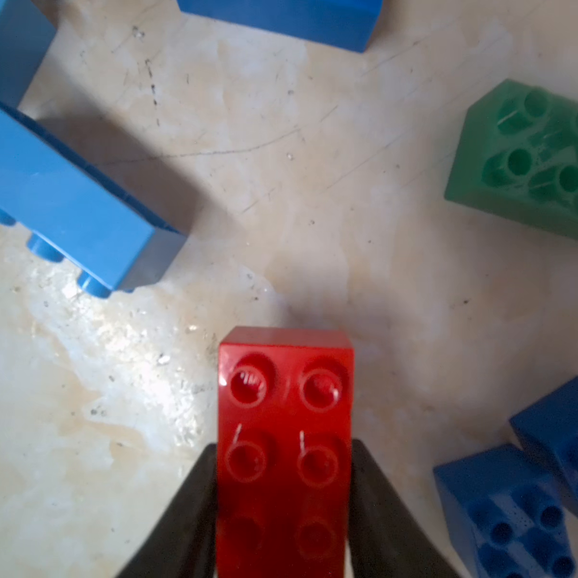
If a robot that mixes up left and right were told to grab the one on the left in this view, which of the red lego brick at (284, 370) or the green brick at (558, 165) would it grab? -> the green brick
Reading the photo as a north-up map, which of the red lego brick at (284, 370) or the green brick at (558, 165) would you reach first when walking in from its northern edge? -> the green brick
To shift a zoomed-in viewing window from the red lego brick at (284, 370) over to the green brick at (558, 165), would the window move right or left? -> right
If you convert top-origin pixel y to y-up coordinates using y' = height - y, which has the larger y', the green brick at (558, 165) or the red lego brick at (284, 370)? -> the green brick
